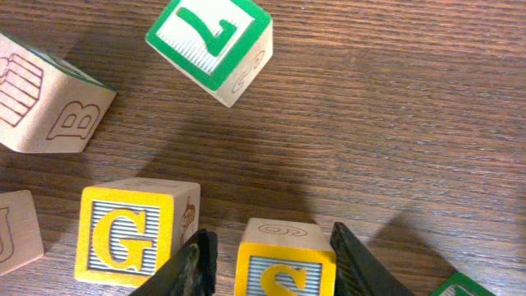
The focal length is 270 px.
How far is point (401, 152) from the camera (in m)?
0.114
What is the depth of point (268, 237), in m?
0.086
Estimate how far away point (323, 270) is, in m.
0.077
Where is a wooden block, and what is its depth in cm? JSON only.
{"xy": [285, 255], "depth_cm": 7.8}
